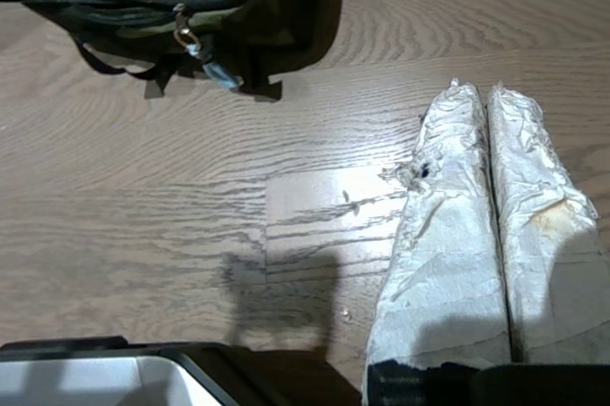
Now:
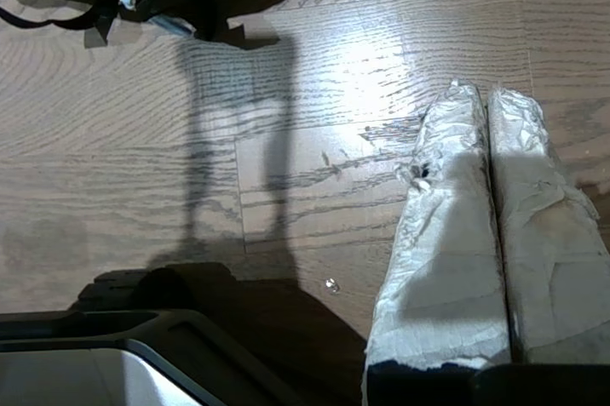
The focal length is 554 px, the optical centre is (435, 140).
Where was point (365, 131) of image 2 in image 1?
[382, 172]
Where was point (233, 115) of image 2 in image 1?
[267, 156]
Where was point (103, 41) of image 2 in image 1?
[161, 93]
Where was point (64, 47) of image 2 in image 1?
[127, 98]
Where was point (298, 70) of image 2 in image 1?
[326, 119]
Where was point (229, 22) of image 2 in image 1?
[270, 78]
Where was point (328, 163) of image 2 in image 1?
[348, 200]
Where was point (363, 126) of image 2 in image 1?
[380, 168]
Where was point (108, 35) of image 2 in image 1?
[165, 88]
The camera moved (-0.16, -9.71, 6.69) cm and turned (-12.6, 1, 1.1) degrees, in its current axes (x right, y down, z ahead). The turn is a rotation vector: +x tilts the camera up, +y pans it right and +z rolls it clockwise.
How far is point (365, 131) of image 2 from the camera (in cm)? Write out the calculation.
Same point in image 1: (382, 172)
Lens distortion: small
Without the rotation = (382, 172) rotated by (12.6, -1, -1.1) degrees = (371, 50)
Shift in y = 50 − 131 = -81 px
Pixels from centre = 50 − 140 = -90 px
Depth = (focal length × move down − pixels from centre × move ahead) / shift = (554 × (-9.71) − (-90) × 6.69) / (-81) = (-5379.34 − (-602.1)) / (-81) = -4777.24 / (-81) = 59.0 cm
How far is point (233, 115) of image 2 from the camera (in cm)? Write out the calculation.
Same point in image 1: (267, 156)
Lens distortion: small
Without the rotation = (267, 156) rotated by (12.6, -1, -1.1) degrees = (252, 36)
Shift in y = 36 − 115 = -79 px
Pixels from centre = 36 − 140 = -104 px
Depth = (focal length × move down − pixels from centre × move ahead) / shift = (554 × (-9.71) − (-104) × 6.69) / (-79) = (-5379.34 − (-695.76)) / (-79) = -4683.58 / (-79) = 59.3 cm
